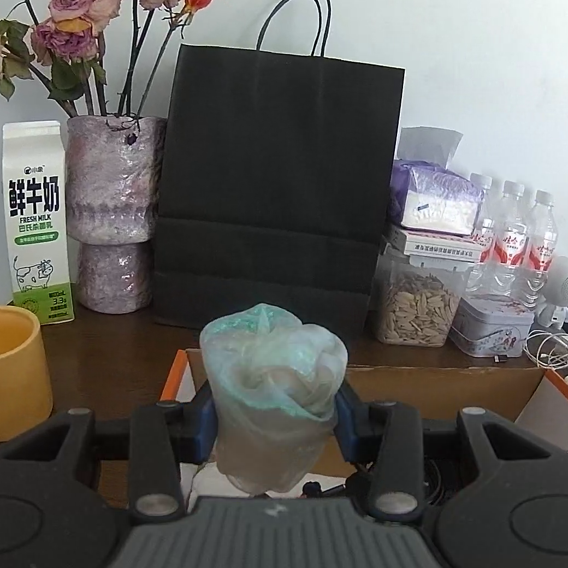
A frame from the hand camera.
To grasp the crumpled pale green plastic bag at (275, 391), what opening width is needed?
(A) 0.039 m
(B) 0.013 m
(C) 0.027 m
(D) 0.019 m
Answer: A
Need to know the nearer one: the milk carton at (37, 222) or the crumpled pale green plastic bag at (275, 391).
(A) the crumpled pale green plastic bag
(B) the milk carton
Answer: A
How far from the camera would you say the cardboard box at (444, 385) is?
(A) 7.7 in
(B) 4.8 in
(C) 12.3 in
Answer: C
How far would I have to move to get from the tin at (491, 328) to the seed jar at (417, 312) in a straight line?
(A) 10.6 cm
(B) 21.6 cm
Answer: A
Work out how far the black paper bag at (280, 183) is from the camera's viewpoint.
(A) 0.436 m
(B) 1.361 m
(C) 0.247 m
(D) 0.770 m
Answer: A
